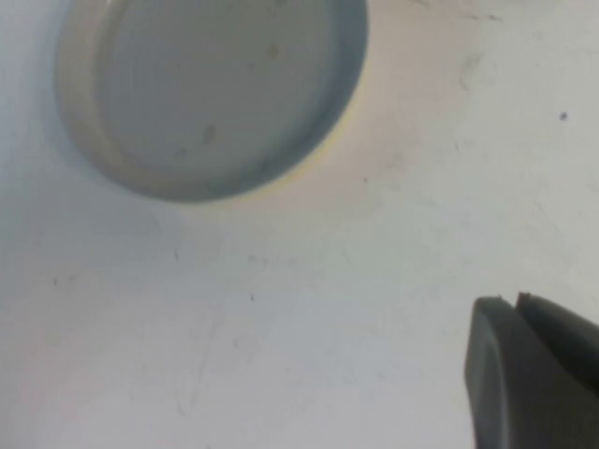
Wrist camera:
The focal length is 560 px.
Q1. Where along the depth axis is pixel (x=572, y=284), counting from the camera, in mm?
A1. I'd estimate 305 mm.

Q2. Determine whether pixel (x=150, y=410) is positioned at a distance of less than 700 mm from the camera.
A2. yes

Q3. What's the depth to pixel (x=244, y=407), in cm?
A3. 32.9 cm from the camera.

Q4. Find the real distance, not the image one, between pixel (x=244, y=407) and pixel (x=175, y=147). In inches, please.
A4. Around 6.4 in.

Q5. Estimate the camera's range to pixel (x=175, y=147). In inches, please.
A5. Its depth is about 13.9 in.

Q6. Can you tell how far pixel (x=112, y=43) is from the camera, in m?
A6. Looks like 0.374 m.

